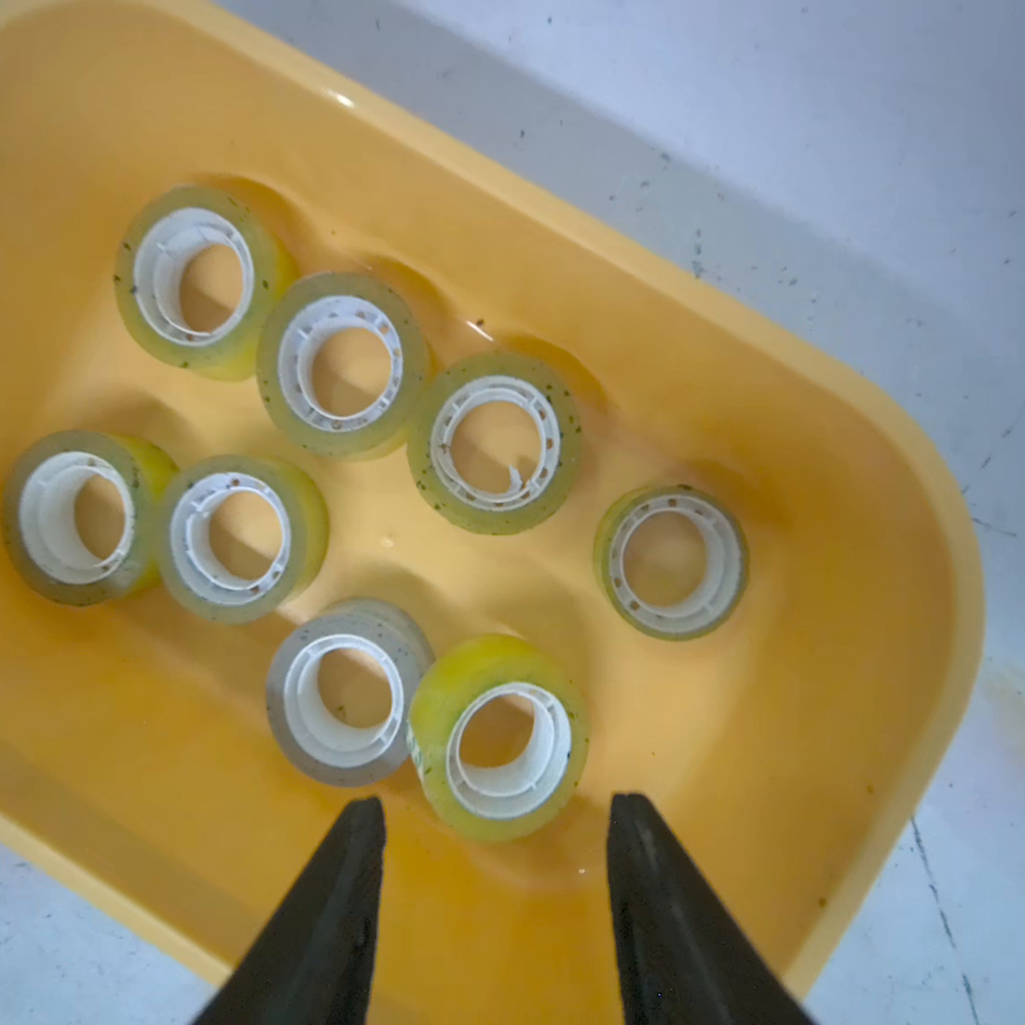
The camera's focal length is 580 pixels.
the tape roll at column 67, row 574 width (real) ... 48mm
